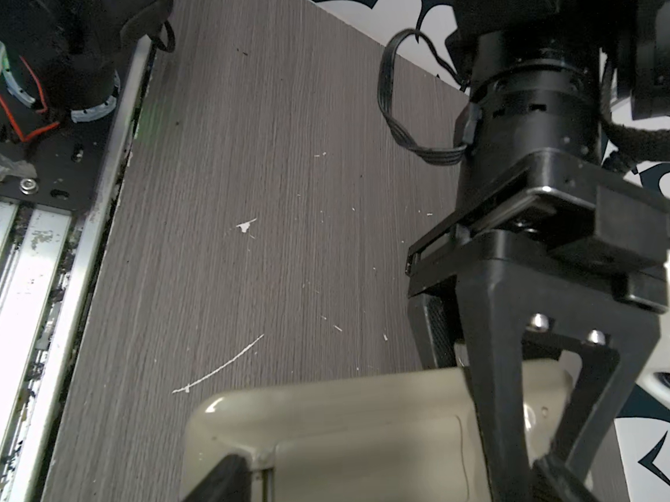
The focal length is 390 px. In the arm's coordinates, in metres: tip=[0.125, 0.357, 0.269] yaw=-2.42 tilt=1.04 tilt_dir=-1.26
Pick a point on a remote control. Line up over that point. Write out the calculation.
Remote control: pixel (359, 441)
Spot straight below the gripper: (357, 473)
Gap right in the image ~ 0.000 m
Gap up in the image ~ 0.008 m
Image right, in the arm's axes = (cos(yaw), sin(yaw)) = (cos(-2.42), sin(-2.42)) = (-0.751, -0.661)
Image up, in the arm's axes = (-sin(yaw), cos(yaw)) = (0.661, -0.751)
Move = gap right * image right + gap up * image up = 0.000 * (-0.751, -0.661) + 0.008 * (0.661, -0.751) = (0.005, -0.006) m
New position = tip + move = (0.125, 0.357) + (0.005, -0.006) = (0.130, 0.351) m
Distance to move = sqrt(0.005**2 + (-0.006)**2) = 0.008 m
Lined up before the move (within 0.02 m)? 0.008 < 0.02, so yes
